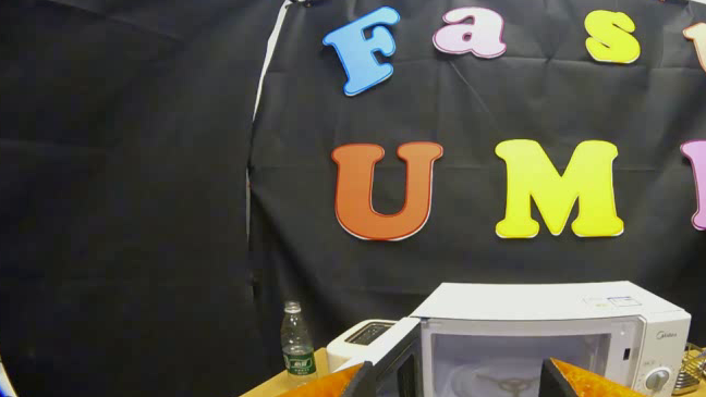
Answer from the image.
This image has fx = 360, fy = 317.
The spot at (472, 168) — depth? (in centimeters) I'd say 85.6 centimeters.
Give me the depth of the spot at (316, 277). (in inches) Estimated at 36.6 inches.
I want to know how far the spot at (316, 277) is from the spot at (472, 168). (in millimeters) It's about 534 millimeters.
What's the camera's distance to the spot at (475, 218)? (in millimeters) It's about 831 millimeters away.
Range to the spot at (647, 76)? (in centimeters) I'd say 69.3 centimeters.
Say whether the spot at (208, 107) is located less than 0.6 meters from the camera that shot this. No
